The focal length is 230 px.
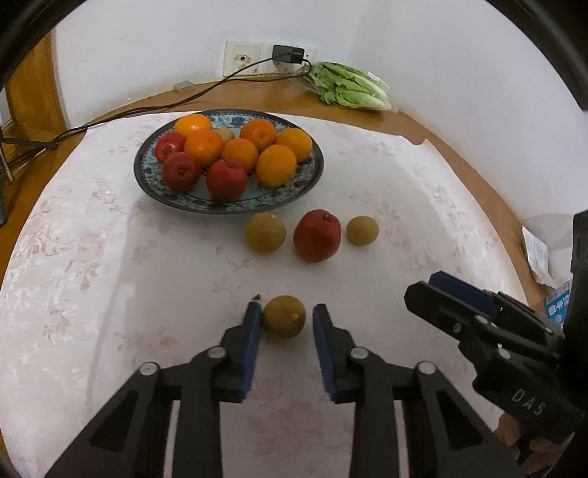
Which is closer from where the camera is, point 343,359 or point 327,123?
point 343,359

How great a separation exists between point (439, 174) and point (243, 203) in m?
0.306

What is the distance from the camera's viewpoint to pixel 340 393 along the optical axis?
0.204 ft

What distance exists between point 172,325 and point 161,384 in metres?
0.058

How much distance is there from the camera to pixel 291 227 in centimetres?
17.2

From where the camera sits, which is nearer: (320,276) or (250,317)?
(250,317)

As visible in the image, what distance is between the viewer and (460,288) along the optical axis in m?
0.124

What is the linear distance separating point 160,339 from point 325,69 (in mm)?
519

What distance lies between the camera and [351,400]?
0.063 metres

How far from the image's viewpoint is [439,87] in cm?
41.0

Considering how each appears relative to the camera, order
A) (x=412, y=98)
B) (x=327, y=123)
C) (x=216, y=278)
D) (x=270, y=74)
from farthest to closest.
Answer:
(x=412, y=98)
(x=270, y=74)
(x=327, y=123)
(x=216, y=278)

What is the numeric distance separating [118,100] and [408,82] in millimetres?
691

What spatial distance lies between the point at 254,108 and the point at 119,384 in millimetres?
363

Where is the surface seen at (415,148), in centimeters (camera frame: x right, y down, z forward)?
(21.4, -16.1, 33.6)

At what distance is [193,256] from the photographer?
0.139 m

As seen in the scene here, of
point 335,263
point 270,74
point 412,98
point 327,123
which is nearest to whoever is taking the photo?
point 335,263

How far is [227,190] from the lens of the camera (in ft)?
0.496

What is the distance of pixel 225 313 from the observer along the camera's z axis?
123mm

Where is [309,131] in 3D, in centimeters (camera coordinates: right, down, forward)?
(2.1, -14.2, 27.6)

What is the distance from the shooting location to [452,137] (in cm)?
46.1

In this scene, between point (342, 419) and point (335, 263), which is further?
point (335, 263)

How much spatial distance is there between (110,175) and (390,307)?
27.5cm

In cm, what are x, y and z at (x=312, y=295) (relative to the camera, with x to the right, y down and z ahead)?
(1.2, 3.6, 14.3)
